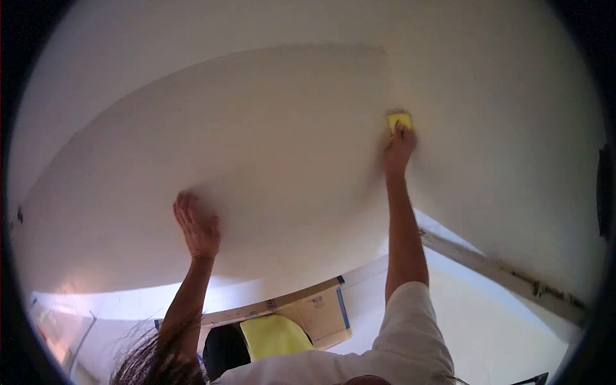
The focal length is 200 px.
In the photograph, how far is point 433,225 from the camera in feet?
1.511

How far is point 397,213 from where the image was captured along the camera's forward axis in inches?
15.58

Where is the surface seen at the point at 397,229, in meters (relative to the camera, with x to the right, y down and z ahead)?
(0.180, 0.074, 0.378)

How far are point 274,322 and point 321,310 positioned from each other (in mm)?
194

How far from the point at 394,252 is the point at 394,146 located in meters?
0.250

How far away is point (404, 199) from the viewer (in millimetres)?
401

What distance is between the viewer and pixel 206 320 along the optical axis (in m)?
0.426

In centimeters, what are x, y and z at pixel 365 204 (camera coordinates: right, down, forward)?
(14.2, 2.6, 50.4)

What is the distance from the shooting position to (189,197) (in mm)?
335

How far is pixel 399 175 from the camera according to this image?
16.67 inches

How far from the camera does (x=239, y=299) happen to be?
1.446 ft

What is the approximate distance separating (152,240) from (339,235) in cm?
63.3

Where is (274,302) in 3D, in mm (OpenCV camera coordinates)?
(-100, 304, 491)

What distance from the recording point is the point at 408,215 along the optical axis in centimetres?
38.3

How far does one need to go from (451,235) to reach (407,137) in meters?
0.279

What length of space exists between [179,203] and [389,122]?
522mm

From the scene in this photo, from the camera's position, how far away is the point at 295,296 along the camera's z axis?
1.643ft
